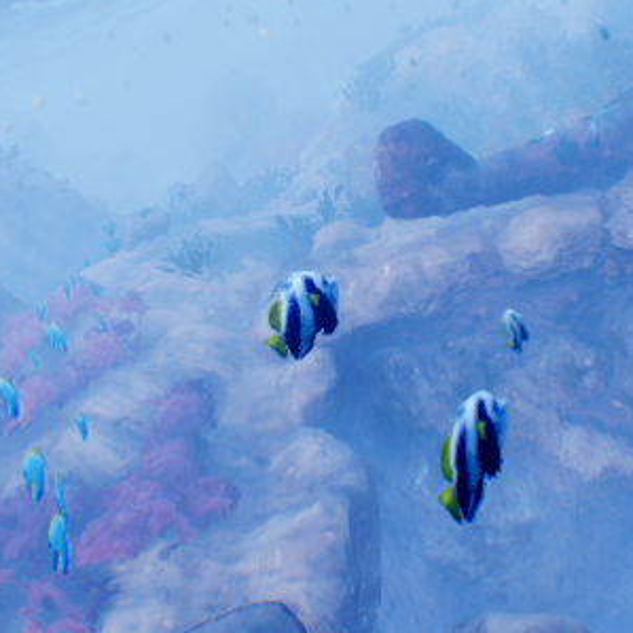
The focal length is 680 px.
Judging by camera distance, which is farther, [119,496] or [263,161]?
[263,161]

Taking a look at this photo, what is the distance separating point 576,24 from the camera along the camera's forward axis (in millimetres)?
33510

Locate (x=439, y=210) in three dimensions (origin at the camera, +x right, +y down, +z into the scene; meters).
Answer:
(2.36, -2.09, 12.83)

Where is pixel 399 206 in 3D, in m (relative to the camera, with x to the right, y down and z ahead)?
(1.56, -2.13, 12.62)

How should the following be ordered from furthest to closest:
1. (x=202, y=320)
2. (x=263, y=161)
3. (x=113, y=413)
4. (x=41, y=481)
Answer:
(x=263, y=161), (x=202, y=320), (x=113, y=413), (x=41, y=481)

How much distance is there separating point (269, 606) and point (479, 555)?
28.0 feet

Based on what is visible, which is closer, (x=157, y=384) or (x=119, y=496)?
(x=119, y=496)

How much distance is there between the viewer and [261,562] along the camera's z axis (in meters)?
10.5

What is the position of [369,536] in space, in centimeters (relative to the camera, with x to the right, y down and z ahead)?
(91, 368, 1203)

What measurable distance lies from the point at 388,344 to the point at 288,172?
14.0m

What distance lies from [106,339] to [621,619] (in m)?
13.3

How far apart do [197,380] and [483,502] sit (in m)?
6.67

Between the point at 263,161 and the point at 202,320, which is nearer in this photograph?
the point at 202,320

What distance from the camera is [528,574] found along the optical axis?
1506 centimetres

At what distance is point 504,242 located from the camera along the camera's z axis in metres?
13.0

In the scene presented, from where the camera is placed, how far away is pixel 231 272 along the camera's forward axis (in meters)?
18.7

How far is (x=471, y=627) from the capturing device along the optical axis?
8.23 meters

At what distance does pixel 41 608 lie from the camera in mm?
10318

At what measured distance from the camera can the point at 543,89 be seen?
23124mm

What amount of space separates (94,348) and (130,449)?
3083mm

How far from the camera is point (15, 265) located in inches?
1025

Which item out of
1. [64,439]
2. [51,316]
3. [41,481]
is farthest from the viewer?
[51,316]

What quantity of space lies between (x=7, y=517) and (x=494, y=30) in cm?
2878
